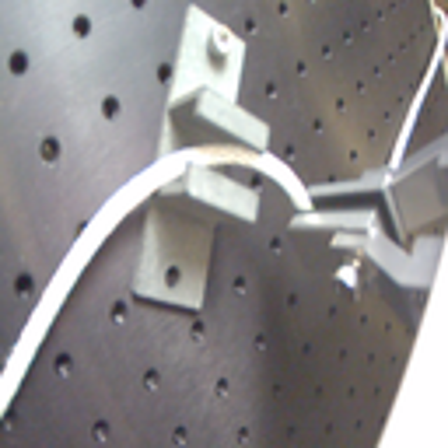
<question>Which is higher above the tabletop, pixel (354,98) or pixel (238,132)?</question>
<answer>Pixel (238,132) is higher.</answer>
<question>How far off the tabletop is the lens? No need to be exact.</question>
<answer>It's 12 centimetres up.</answer>
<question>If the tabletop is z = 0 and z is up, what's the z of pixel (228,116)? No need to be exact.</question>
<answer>Its height is 3 centimetres.</answer>
